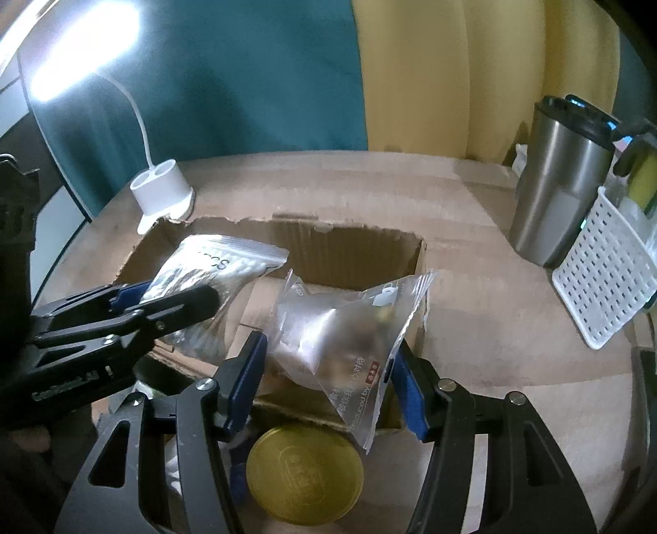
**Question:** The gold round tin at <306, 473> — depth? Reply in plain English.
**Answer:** Looking through the camera, the gold round tin at <306, 473> is about 8.9 centimetres away.

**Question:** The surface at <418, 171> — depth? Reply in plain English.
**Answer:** Looking through the camera, the surface at <418, 171> is about 32.7 centimetres away.

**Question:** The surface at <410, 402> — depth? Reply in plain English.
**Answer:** Looking through the camera, the surface at <410, 402> is about 7.6 centimetres away.

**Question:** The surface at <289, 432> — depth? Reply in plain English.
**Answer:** Looking through the camera, the surface at <289, 432> is about 10.2 centimetres away.

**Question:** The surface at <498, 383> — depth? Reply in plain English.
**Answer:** Looking through the camera, the surface at <498, 383> is about 14.4 centimetres away.

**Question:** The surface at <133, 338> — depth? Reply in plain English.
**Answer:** Looking through the camera, the surface at <133, 338> is about 7.6 centimetres away.

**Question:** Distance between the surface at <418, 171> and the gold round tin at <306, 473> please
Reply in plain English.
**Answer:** The segment joining the surface at <418, 171> and the gold round tin at <306, 473> has a length of 36.4 centimetres.

